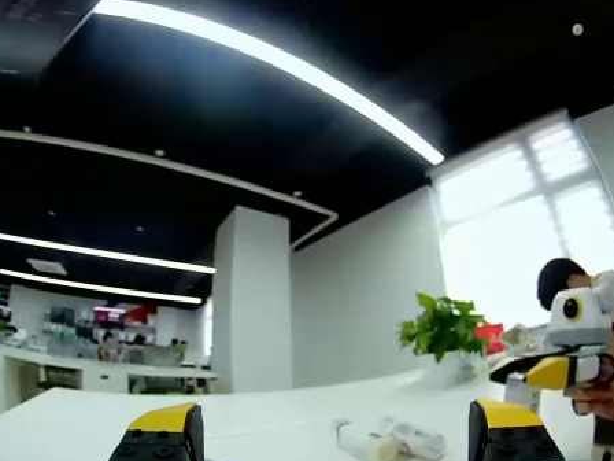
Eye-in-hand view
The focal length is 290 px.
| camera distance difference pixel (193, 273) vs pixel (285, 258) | 1.88 m |
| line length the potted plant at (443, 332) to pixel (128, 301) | 5.91 m |
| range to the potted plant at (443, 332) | 0.92 m |
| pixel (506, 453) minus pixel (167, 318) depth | -5.25 m |
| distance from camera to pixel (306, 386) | 3.58 m |
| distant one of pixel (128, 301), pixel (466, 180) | Pixel (128, 301) |
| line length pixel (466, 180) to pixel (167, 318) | 5.70 m |
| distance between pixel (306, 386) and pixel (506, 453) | 4.08 m |
